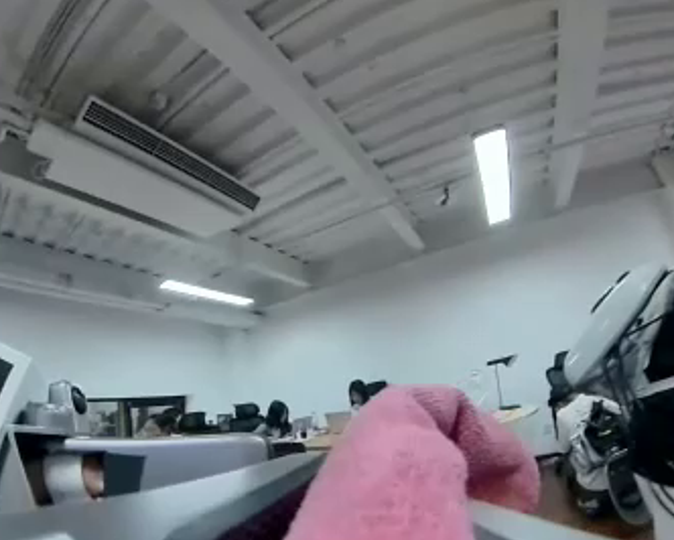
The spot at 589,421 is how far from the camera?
Around 132.5 cm.
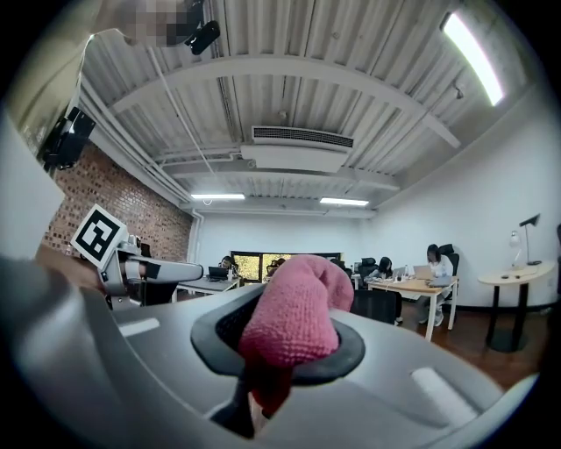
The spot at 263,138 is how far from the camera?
Around 148.0 cm.
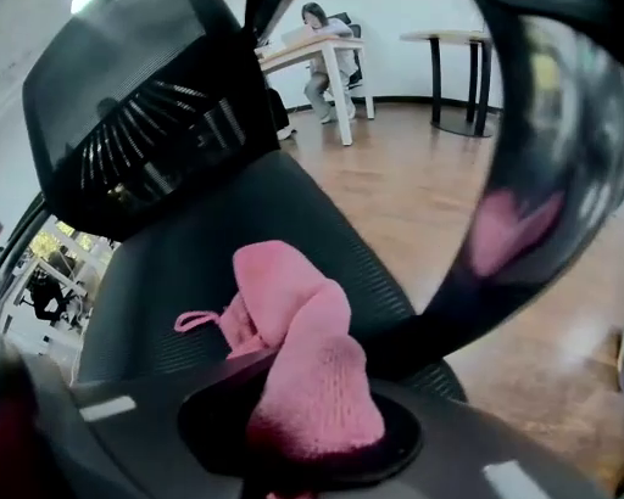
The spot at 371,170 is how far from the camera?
Around 98.3 cm.
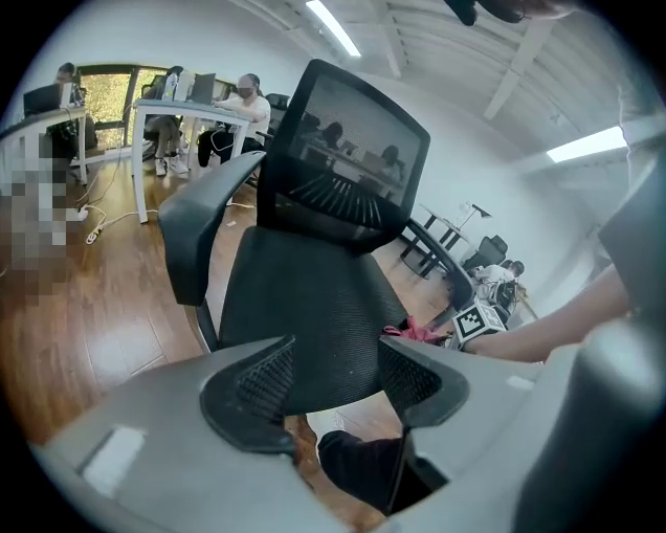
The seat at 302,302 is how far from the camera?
Around 32.6 cm.
